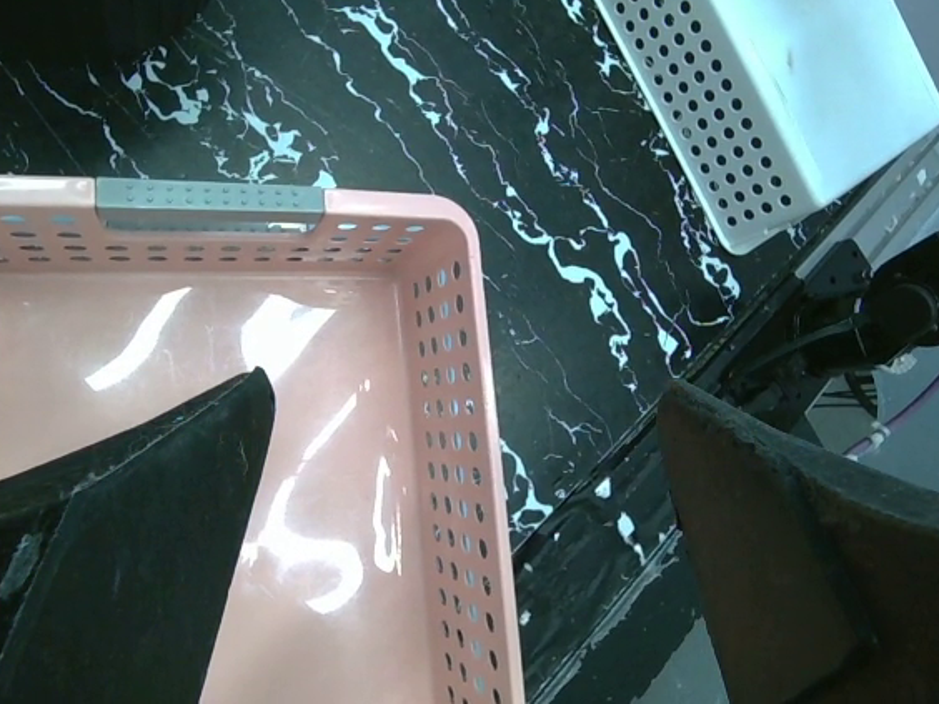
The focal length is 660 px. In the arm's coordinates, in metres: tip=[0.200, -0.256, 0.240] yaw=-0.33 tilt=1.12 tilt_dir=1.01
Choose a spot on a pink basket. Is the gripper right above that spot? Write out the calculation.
Pink basket: pixel (99, 317)
Where the gripper would land: (299, 417)
Offset right in the picture: about -0.092 m
Offset up in the picture: about 0.043 m
Picture right, in the arm's axes = (cos(yaw), sin(yaw)) = (cos(-0.33), sin(-0.33)) = (0.946, -0.324)
Picture up, in the arm's axes = (-sin(yaw), cos(yaw)) = (0.324, 0.946)
Move = offset right * picture right + offset up * picture up = -0.092 * (0.946, -0.324) + 0.043 * (0.324, 0.946) = (-0.073, 0.070) m
Goal = tip + move = (0.200, -0.256) + (-0.073, 0.070) = (0.127, -0.186) m
Length of the move = sqrt((-0.073)^2 + 0.070^2) = 0.101 m
Lined up (within 0.02 m)? 0.101 >= 0.02, so no
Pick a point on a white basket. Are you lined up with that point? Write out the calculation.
White basket: pixel (753, 17)
Where the gripper would land: (299, 417)
Offset right in the picture: about 0.267 m
Offset up in the picture: about 0.265 m
Picture right, in the arm's axes = (cos(yaw), sin(yaw)) = (cos(-0.33), sin(-0.33)) = (0.946, -0.324)
Picture up, in the arm's axes = (-sin(yaw), cos(yaw)) = (0.324, 0.946)
Move = offset right * picture right + offset up * picture up = 0.267 * (0.946, -0.324) + 0.265 * (0.324, 0.946) = (0.338, 0.164) m
Goal = tip + move = (0.200, -0.256) + (0.338, 0.164) = (0.538, -0.092) m
Length of the move = sqrt(0.338^2 + 0.164^2) = 0.376 m
Lined up (within 0.02 m)? 0.376 >= 0.02, so no
